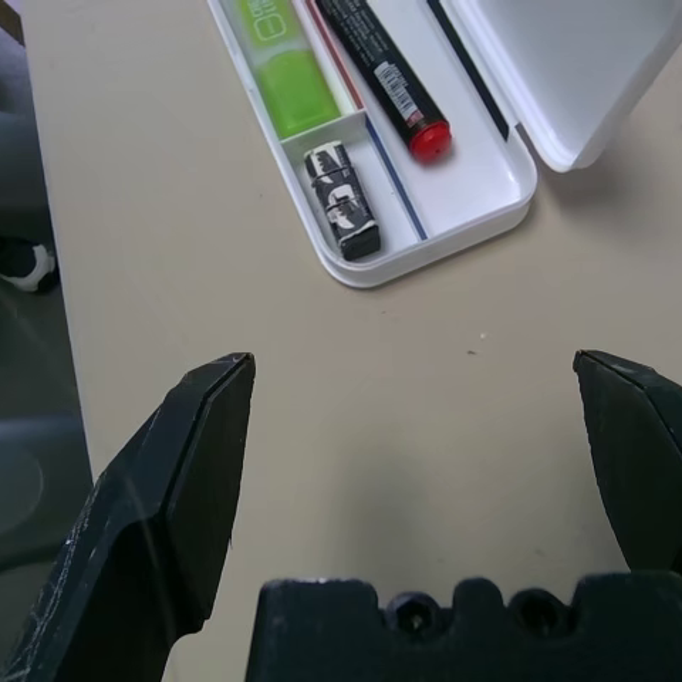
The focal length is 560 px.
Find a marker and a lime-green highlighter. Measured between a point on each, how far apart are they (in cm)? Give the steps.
Marker: pixel (395, 84), depth ≈ 21.6 cm
Lime-green highlighter: pixel (300, 103), depth ≈ 21.7 cm
Offset across the image ≈ 3.8 cm
Depth offset = 21.7 - 21.6 = 0.1 cm
Straight-line distance = sqrt(offset across the image^2 + depth offset^2) = sqrt(3.8^2 + 0.1^2) = 3.8 cm
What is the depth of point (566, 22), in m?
0.178
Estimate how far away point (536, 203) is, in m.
0.218
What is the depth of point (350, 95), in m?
0.223
